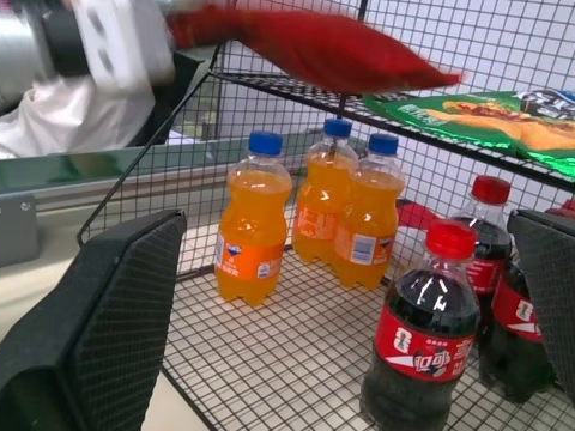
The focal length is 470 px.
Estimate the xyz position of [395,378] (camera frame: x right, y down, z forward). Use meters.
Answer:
(0.076, 0.114, 0.329)

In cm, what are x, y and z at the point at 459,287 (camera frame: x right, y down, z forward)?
(11.9, 5.0, 32.5)

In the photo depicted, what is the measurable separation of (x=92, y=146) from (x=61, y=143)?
72 millimetres

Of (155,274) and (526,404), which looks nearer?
(155,274)

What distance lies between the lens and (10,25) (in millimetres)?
266

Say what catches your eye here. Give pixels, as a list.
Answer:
- person (46, 93)

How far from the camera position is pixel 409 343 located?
1.054ft

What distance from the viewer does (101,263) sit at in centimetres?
7.2

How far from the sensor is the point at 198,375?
0.371 meters

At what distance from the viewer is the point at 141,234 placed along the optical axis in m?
0.082

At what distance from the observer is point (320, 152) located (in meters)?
0.515

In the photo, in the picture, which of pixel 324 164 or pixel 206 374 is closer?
pixel 206 374

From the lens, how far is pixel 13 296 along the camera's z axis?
432mm

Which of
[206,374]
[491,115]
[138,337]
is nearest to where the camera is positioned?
[138,337]

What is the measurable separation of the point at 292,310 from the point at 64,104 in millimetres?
749

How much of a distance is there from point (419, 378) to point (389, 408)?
31mm

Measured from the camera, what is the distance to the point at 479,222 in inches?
16.66

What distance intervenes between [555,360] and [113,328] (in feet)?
0.247
